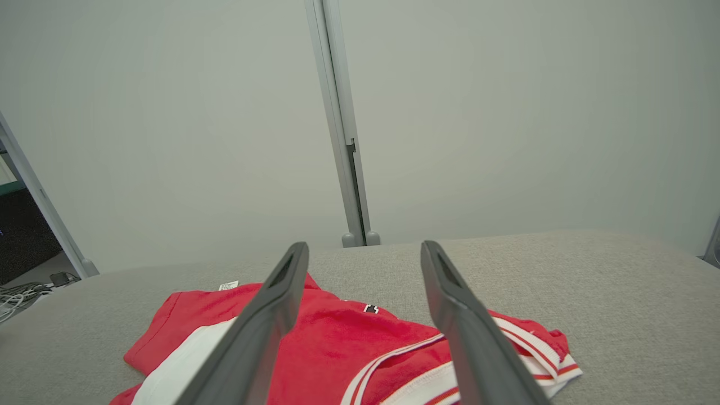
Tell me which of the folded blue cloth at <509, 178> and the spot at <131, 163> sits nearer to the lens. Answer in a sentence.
There isn't a folded blue cloth in this view.
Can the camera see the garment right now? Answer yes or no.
yes
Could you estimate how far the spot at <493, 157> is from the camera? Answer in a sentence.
Its depth is about 684 millimetres.
